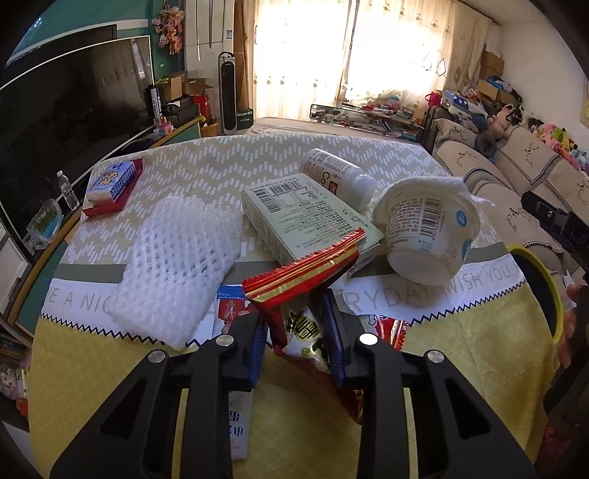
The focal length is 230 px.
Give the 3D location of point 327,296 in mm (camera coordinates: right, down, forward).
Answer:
(17, 25, 103)

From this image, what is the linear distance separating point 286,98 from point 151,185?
255.7 centimetres

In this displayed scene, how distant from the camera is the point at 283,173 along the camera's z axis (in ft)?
0.92

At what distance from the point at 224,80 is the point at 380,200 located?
223.8 centimetres

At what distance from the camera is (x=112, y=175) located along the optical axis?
9.18 inches

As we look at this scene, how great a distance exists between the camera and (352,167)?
0.732 feet

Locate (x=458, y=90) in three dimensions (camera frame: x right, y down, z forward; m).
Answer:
(1.953, -1.797, 1.644)

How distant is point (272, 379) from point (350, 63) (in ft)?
9.01

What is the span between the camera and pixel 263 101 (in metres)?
2.30

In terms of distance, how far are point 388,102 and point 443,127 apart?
81.1 centimetres

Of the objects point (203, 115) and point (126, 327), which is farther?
point (203, 115)

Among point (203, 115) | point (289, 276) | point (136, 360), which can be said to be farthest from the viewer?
point (203, 115)

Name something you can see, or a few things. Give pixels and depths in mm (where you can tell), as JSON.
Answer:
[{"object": "pill bottle", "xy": [337, 175], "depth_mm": 225}, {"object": "white foam net", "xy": [177, 265]}, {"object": "tablecloth", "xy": [460, 332], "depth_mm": 146}, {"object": "red snack wrapper", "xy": [306, 273], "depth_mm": 99}, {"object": "pale green box", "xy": [309, 221], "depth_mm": 179}, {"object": "small milk carton", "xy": [237, 409], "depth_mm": 104}]

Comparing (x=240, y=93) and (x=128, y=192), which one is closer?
(x=128, y=192)

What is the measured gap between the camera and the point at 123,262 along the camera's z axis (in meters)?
0.18

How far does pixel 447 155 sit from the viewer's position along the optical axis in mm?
1449

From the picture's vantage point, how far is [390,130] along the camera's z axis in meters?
2.02

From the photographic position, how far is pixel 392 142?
0.35 m
